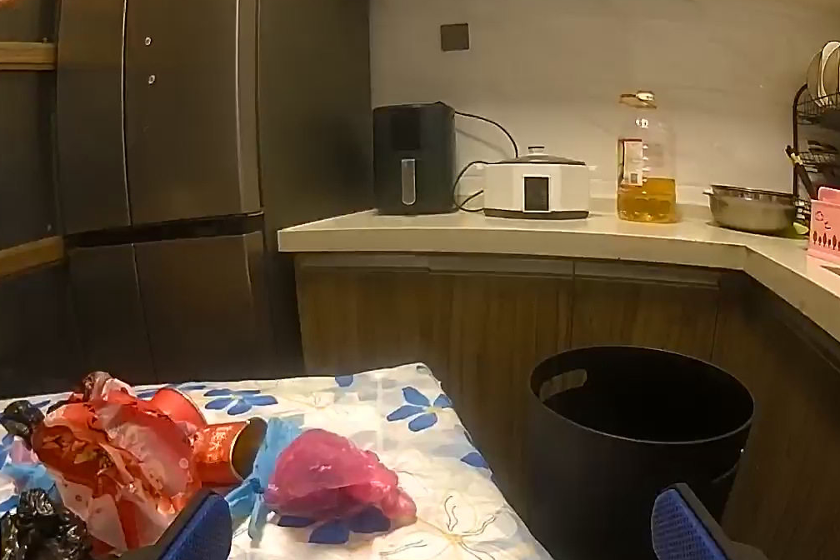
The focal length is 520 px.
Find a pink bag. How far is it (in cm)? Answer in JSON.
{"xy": [338, 479], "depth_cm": 36.0}
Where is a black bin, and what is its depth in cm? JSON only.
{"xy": [638, 458], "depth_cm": 36.7}
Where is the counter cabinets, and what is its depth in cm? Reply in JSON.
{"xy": [526, 317], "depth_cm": 102.1}
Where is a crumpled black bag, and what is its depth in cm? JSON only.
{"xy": [42, 546], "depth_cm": 25.7}
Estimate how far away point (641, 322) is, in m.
0.96
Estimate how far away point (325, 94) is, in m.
1.21
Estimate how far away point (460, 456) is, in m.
0.51
